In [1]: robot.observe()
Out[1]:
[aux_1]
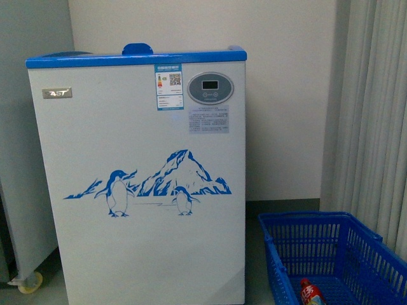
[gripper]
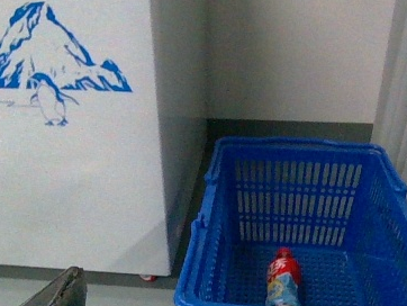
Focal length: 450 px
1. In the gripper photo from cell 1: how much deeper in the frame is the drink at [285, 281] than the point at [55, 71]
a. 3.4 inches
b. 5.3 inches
b.
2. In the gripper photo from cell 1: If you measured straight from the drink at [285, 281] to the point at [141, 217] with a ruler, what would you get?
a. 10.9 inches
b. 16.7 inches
a.
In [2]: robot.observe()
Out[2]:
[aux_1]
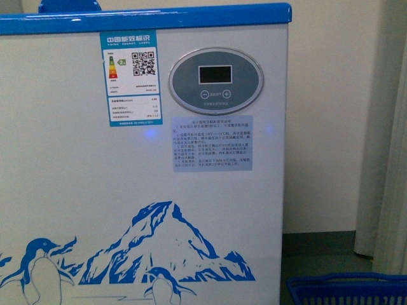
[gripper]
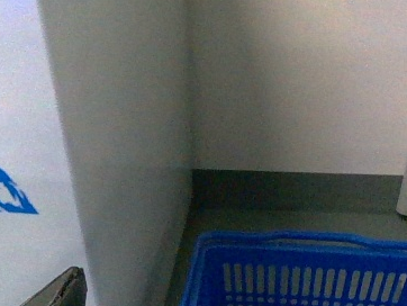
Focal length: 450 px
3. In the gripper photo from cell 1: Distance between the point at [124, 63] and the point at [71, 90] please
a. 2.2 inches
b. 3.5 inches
b.
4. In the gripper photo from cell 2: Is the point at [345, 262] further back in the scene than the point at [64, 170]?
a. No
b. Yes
b.
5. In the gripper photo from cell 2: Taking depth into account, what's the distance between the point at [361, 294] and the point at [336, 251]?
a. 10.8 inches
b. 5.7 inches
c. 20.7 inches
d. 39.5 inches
b.
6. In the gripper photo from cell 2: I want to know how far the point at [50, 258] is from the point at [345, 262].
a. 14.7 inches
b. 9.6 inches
a.
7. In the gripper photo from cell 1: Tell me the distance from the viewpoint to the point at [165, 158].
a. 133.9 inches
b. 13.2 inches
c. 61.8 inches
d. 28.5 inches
d.
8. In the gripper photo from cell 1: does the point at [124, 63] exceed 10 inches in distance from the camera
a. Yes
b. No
a.
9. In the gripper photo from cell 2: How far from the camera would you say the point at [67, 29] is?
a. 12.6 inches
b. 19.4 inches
a.
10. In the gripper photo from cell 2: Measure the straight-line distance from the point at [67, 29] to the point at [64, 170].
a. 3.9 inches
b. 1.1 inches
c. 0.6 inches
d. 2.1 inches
a.
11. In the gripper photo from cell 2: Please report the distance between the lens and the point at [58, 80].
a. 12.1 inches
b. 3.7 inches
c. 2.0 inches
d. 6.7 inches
a.
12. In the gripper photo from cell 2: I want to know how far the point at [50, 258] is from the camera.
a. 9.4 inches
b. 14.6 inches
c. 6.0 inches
b.
